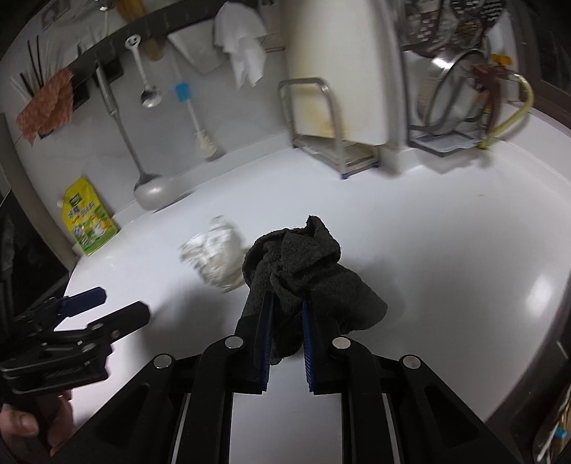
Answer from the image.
Operator: how far is it the spot at column 294, row 155 to the spot at column 120, row 258
A. 23 centimetres
B. 6 centimetres
C. 12 centimetres
D. 43 centimetres
Robot: D
Operator: how far is it the spot at column 188, row 222 to the spot at column 396, row 228
A. 33 centimetres
B. 74 centimetres
C. 50 centimetres
D. 22 centimetres
Robot: A
Operator: how far is it the spot at column 343, row 124 to the spot at column 393, row 216
A. 15 centimetres
B. 22 centimetres
Robot: A
Operator: Tell me the distance from the viewpoint to the spot at column 294, row 155.
A. 48 centimetres
B. 25 centimetres
Robot: A
Operator: So how far away from us is the spot at column 343, row 124 in this picture?
A. 30 centimetres
B. 8 centimetres
C. 16 centimetres
Robot: A
